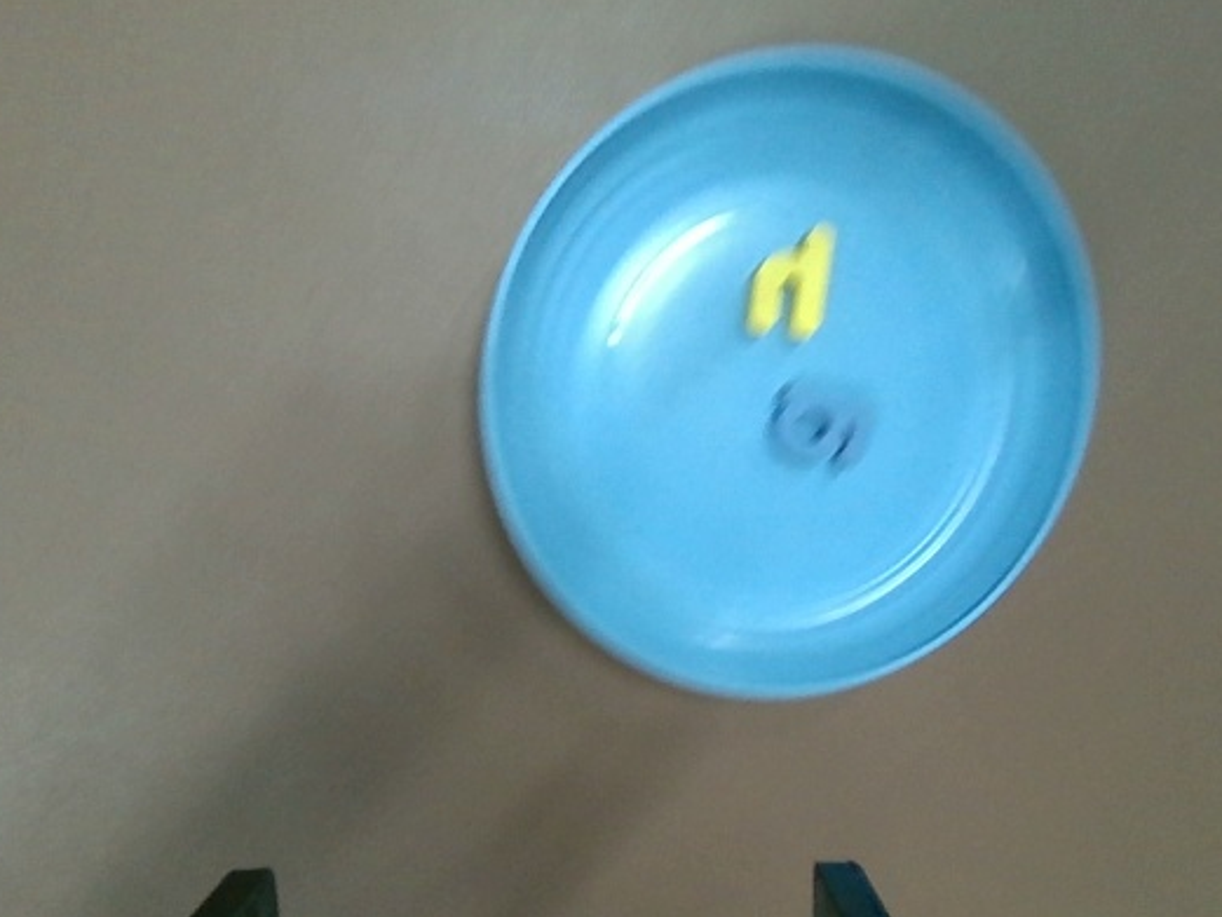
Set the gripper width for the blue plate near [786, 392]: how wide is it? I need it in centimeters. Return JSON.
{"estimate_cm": 19.9}
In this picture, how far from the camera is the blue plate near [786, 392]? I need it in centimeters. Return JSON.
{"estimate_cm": 29.9}
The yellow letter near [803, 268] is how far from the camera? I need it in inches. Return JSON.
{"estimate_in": 11.3}
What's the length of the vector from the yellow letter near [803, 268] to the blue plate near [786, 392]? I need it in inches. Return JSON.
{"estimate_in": 1.6}
